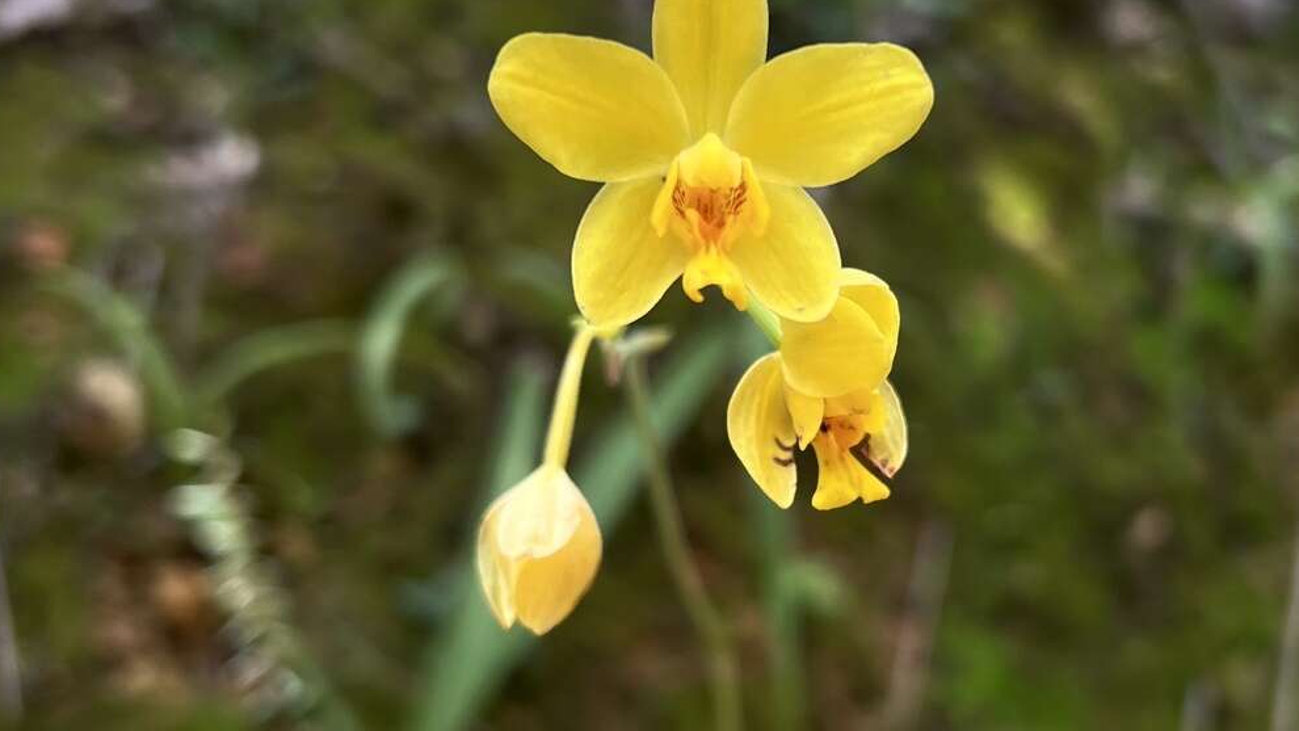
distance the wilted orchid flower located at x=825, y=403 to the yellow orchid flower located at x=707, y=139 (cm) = 2.7
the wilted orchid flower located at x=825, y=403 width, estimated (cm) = 1.6
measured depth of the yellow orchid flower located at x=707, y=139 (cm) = 17.7
